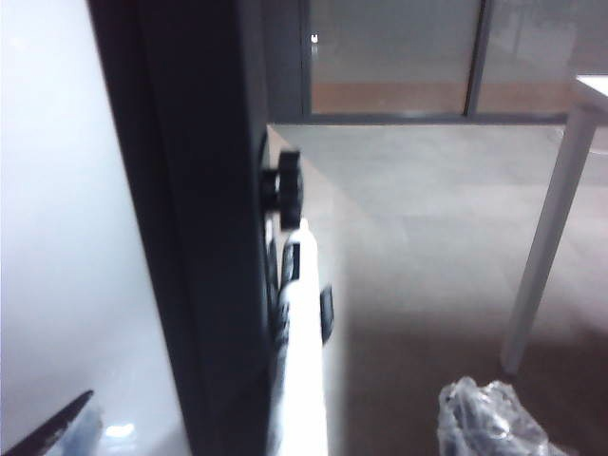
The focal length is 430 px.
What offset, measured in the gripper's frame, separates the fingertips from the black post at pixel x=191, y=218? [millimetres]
21 millimeters to the left, 27 millimeters up, 30 millimeters forward
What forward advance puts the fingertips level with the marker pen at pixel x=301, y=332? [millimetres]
roughly 34 millimeters
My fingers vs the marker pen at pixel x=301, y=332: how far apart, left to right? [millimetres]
6 millimeters to the right
